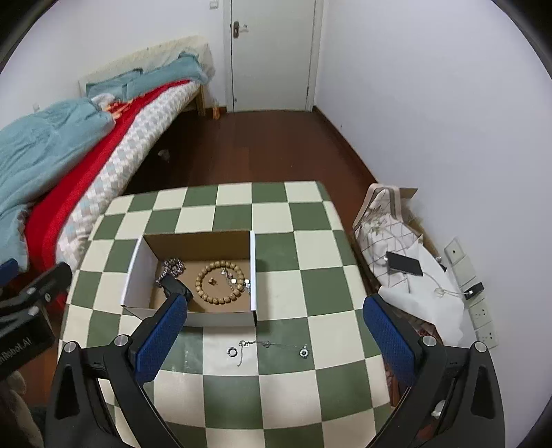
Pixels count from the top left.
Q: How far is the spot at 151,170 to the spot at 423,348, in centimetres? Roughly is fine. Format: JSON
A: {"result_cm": 156}
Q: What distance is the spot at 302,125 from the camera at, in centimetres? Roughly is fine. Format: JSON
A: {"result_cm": 176}
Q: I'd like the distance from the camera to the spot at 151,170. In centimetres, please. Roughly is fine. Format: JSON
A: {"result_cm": 124}
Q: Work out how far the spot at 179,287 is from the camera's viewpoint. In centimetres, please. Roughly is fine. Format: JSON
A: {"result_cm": 25}
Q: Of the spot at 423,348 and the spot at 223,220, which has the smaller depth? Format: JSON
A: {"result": "spot at 423,348"}
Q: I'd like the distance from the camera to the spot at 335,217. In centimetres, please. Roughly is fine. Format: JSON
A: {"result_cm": 41}
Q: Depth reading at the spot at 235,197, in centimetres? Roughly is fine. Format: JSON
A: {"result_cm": 44}
